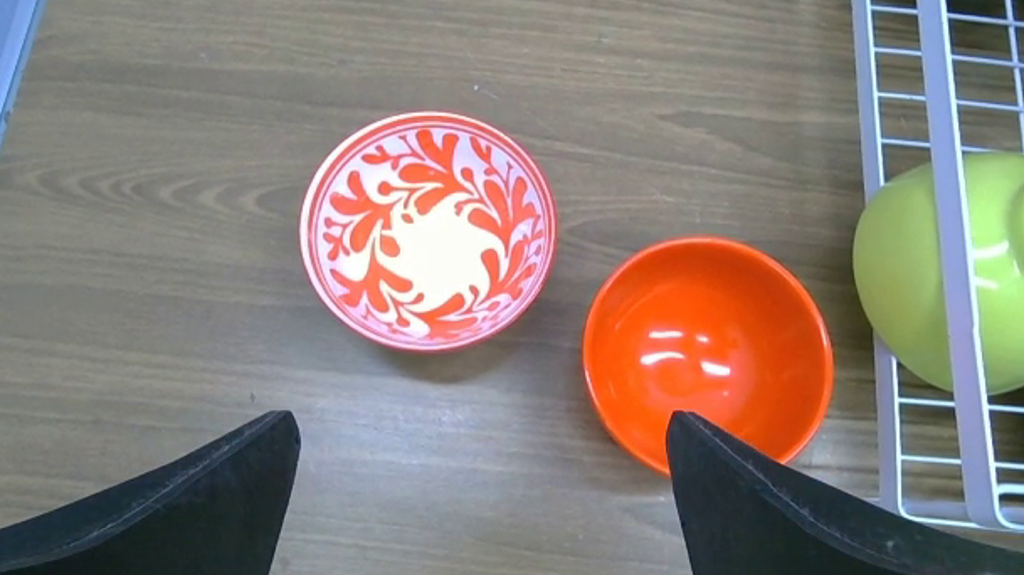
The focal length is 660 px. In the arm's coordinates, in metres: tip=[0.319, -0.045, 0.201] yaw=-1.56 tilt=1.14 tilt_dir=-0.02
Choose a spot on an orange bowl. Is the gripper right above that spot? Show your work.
Orange bowl: pixel (703, 328)
Spot straight below the gripper: (475, 480)
Offset right in the image ≈ 0.111 m
Offset up in the image ≈ 0.070 m
Image right, in the arm's axes = (cos(yaw), sin(yaw)) = (cos(-1.56), sin(-1.56)) = (0.011, -1.000)
Image up, in the arm's axes = (-sin(yaw), cos(yaw)) = (1.000, 0.011)
Move = offset right * image right + offset up * image up = 0.111 * (0.011, -1.000) + 0.070 * (1.000, 0.011) = (0.071, -0.110) m
Target = tip + move = (0.319, -0.045) + (0.071, -0.110) = (0.390, -0.155) m
Length of the move = sqrt(0.071^2 + (-0.110)^2) = 0.131 m
Lined up (within 0.02 m)? 0.131 >= 0.02, so no
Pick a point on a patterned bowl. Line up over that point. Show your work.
Patterned bowl: pixel (427, 229)
Spot straight below the gripper: (475, 480)
Offset right in the image ≈ -0.026 m
Offset up in the image ≈ 0.124 m
Image right, in the arm's axes = (cos(yaw), sin(yaw)) = (cos(-1.56), sin(-1.56)) = (0.011, -1.000)
Image up, in the arm's axes = (-sin(yaw), cos(yaw)) = (1.000, 0.011)
Move = offset right * image right + offset up * image up = -0.026 * (0.011, -1.000) + 0.124 * (1.000, 0.011) = (0.124, 0.027) m
Target = tip + move = (0.319, -0.045) + (0.124, 0.027) = (0.443, -0.018) m
Length of the move = sqrt(0.124^2 + 0.027^2) = 0.127 m
Lined up before the move (within 0.02 m)? 0.127 >= 0.02, so no
